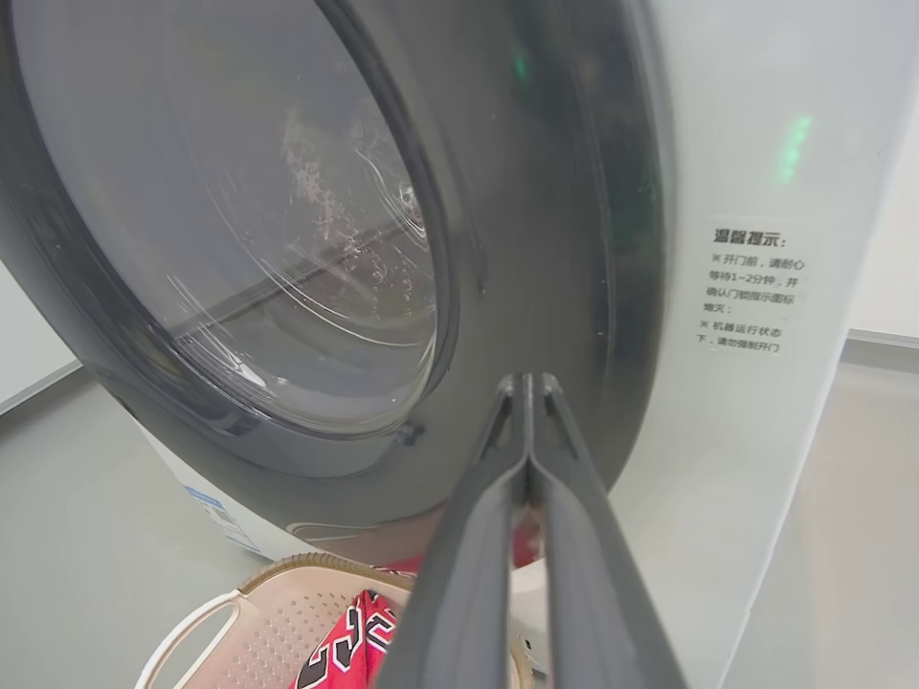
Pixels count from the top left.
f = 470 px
If the camera pans steadily, which direction, right or left, keeps the washing machine @ 167,132 in view the longest? Answer: left
Where would you grab the basket @ 285,606, its left or right side, to pull it in toward the middle of the image? Answer: right
